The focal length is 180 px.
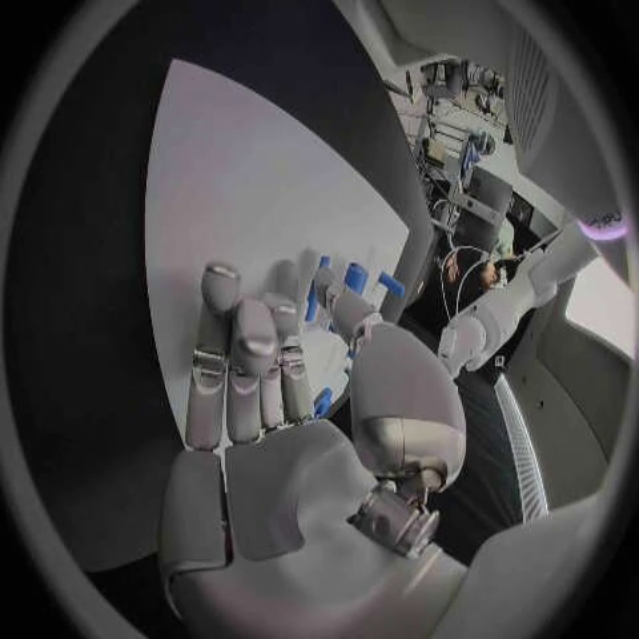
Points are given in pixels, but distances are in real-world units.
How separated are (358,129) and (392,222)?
14.5cm

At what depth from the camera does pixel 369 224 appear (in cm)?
19.6

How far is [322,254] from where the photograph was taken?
0.158 m

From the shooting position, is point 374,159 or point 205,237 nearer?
point 205,237

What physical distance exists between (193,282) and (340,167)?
0.129 meters

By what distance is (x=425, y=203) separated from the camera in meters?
0.336

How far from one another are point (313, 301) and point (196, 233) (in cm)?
10.7

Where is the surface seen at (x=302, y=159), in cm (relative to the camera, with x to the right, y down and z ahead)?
(-0.9, -8.5, 10.1)

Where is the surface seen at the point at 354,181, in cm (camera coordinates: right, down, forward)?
(3.6, -10.3, 14.7)

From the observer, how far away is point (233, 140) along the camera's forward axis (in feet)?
0.221

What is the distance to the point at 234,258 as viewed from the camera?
100 millimetres

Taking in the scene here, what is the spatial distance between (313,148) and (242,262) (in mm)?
80

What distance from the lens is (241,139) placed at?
0.229 feet

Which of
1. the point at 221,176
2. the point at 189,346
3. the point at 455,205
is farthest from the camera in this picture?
the point at 455,205

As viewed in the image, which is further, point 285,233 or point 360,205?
point 360,205

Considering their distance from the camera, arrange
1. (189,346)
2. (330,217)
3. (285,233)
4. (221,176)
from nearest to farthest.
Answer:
(221,176) < (189,346) < (285,233) < (330,217)

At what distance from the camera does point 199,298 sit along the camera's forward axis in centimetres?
9.3

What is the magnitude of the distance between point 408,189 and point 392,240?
0.248ft

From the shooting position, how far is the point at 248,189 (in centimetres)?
8.7

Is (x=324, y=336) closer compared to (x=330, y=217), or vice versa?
(x=330, y=217)

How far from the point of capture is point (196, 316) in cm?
9.5

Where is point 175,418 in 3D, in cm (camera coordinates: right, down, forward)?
(-11.3, 6.4, 10.7)
